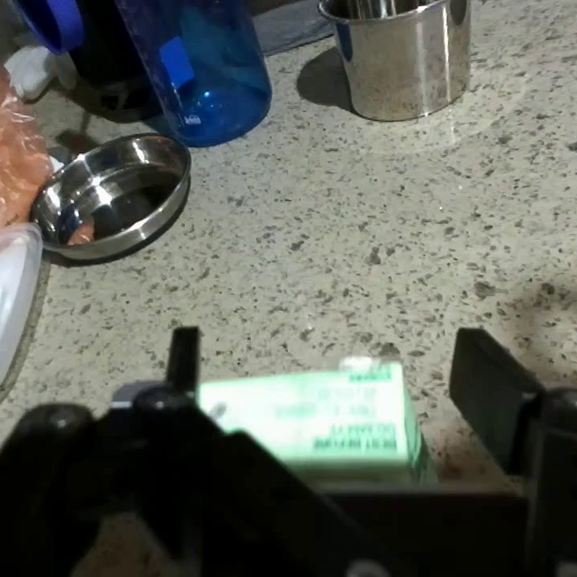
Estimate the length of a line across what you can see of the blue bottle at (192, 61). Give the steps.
Actual span ≈ 8.3 cm
Endpoints: (149, 80), (256, 35)
Apparent span = √((256 − 149)² + (80 − 35)²) = 116 px
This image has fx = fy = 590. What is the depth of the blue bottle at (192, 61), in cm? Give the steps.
Depth = focal length × actual span / apparent span = 590 × 8.3 / 116 = 42.2 cm
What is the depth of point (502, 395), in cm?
13.5
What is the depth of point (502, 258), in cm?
29.5
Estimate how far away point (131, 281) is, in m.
0.382
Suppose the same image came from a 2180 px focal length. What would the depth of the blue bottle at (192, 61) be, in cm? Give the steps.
Depth = focal length × actual span / apparent span = 2180 × 8.3 / 116 = 156.0 cm
